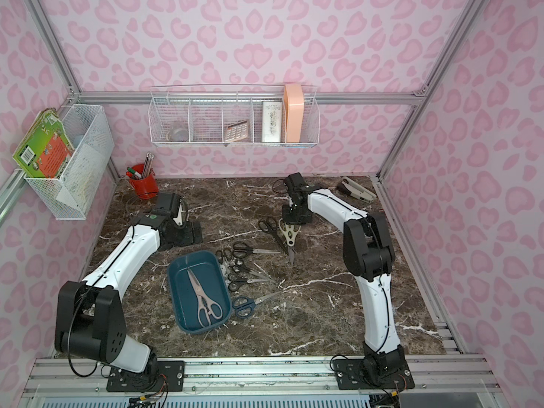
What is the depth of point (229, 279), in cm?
92.9
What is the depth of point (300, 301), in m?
0.879
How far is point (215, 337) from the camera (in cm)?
81.9
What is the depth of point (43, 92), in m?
0.820
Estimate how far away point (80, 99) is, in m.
0.950
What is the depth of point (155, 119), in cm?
102.5
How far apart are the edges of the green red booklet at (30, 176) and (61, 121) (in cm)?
18.1
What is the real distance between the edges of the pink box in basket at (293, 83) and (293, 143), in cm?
18.5
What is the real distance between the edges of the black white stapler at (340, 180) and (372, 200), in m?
0.149
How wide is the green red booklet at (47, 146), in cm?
15.1
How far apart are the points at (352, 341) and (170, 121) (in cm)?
92.9
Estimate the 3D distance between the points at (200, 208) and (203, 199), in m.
0.056
